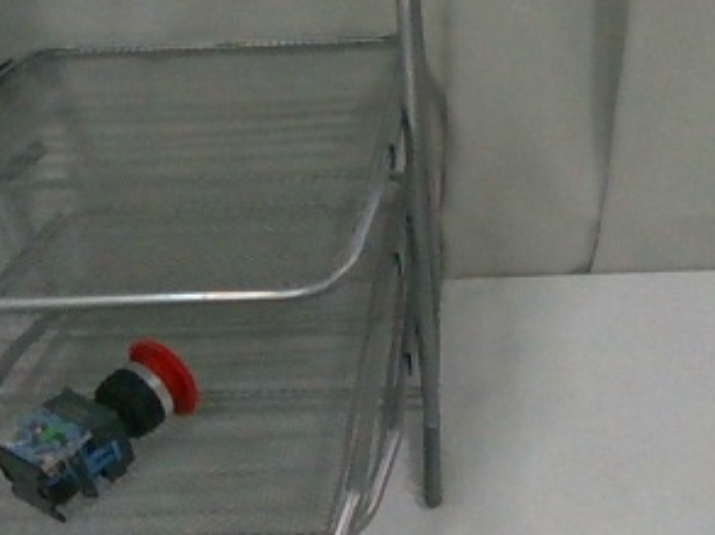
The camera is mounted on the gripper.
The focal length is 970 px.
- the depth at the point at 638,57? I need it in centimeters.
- It's about 66 cm away.
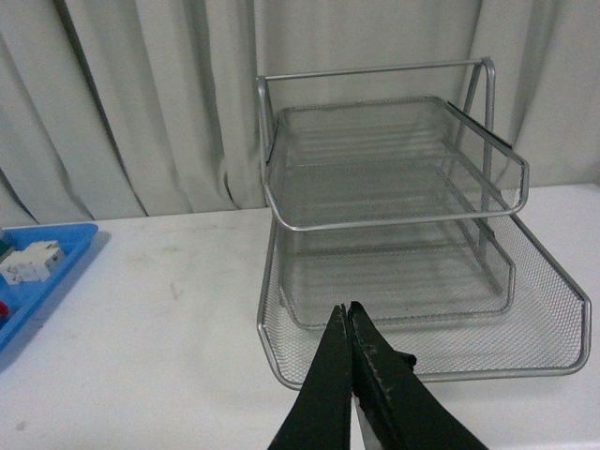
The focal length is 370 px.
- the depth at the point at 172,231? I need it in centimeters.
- It's about 68 cm away.
